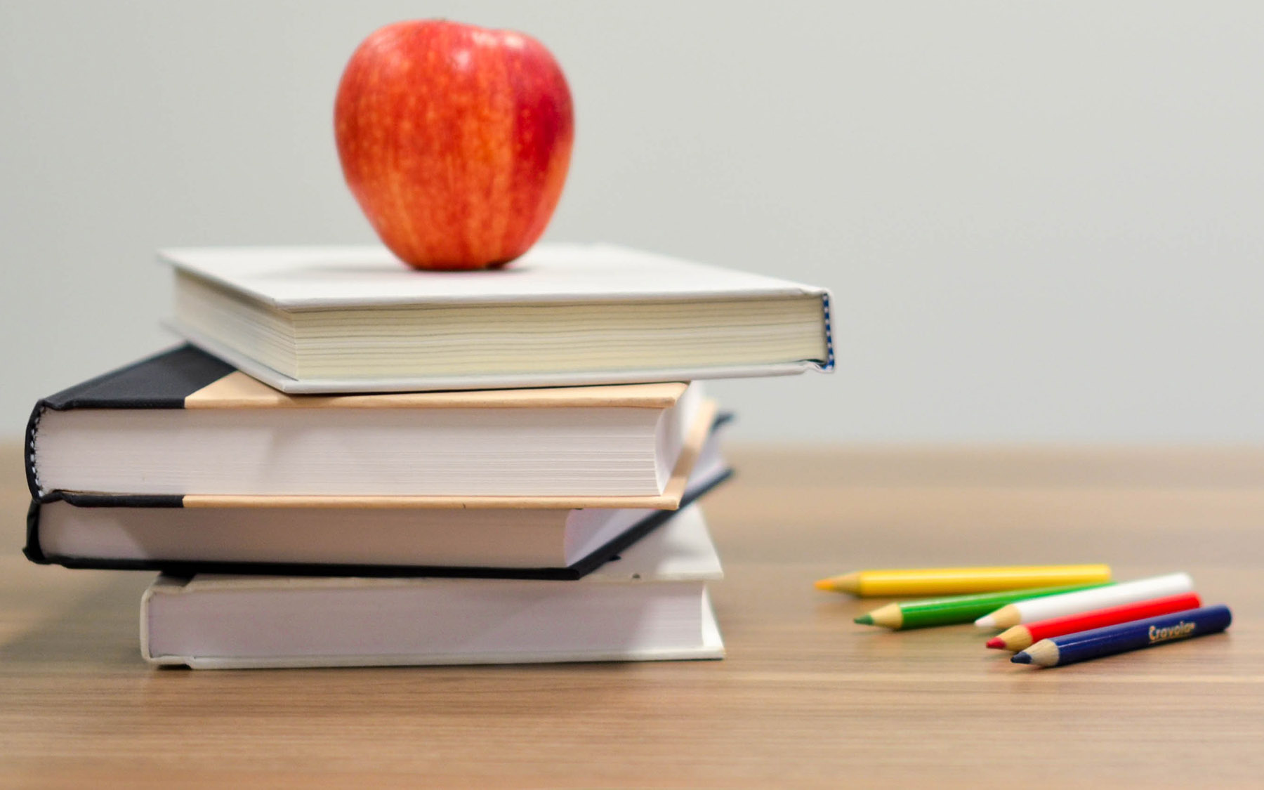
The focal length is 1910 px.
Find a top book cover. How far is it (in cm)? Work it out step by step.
Pixel: (488, 320)
Endpoints: (175, 310), (827, 325)
Apparent size = sqrt((827 - 175)**2 + (325 - 310)**2) = 652 px
True size ~ 18.2 cm
Depth = focal length * true size / apparent size = 1910 * 18.2 / 652 = 53.3 cm
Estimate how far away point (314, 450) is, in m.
0.517
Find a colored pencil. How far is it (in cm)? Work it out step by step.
Pixel: (960, 581)
Endpoints: (817, 586), (1107, 573)
Apparent size = sqrt((1107 - 817)**2 + (586 - 573)**2) = 290 px
True size ~ 9.1 cm
Depth = focal length * true size / apparent size = 1910 * 9.1 / 290 = 59.9 cm
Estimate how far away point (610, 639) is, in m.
0.538
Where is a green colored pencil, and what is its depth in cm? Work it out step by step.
Pixel: (957, 607)
Endpoints: (859, 622), (1111, 581)
Apparent size = sqrt((1111 - 859)**2 + (622 - 581)**2) = 255 px
True size ~ 7.6 cm
Depth = focal length * true size / apparent size = 1910 * 7.6 / 255 = 56.9 cm
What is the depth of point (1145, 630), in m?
0.545
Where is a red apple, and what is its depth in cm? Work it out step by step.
Pixel: (455, 142)
Endpoints: (412, 23), (496, 265)
Apparent size = sqrt((496 - 412)**2 + (265 - 23)**2) = 256 px
True size ~ 8.1 cm
Depth = focal length * true size / apparent size = 1910 * 8.1 / 256 = 60.4 cm
